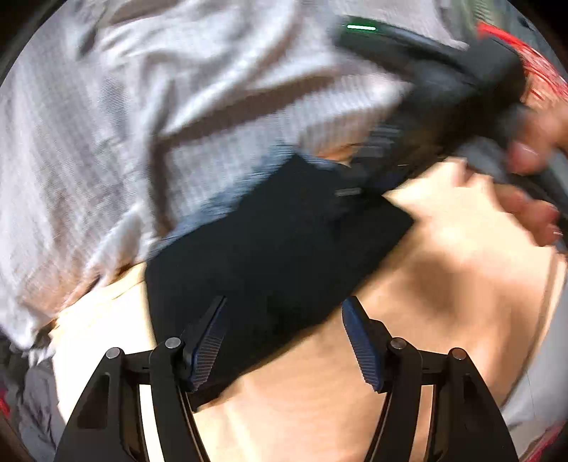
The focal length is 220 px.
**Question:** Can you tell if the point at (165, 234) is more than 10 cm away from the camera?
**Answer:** yes

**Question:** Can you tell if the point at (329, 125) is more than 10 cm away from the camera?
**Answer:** yes

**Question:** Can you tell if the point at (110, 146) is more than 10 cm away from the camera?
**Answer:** yes

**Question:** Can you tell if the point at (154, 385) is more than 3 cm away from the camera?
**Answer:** yes

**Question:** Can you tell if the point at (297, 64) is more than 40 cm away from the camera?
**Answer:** no

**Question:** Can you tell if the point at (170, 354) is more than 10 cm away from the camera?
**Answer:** no

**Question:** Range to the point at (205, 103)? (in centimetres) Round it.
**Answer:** 22 cm

